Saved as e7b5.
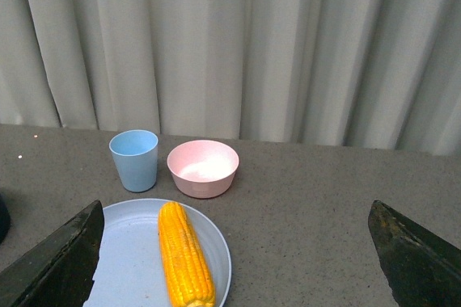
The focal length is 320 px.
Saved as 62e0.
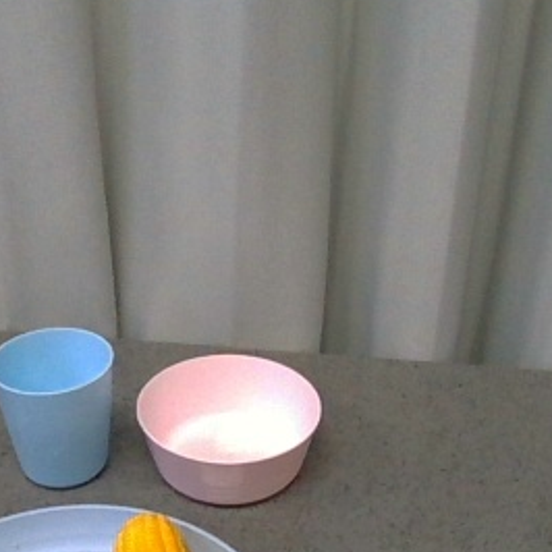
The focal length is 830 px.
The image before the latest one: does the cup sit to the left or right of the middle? left
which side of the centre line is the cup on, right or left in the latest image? left
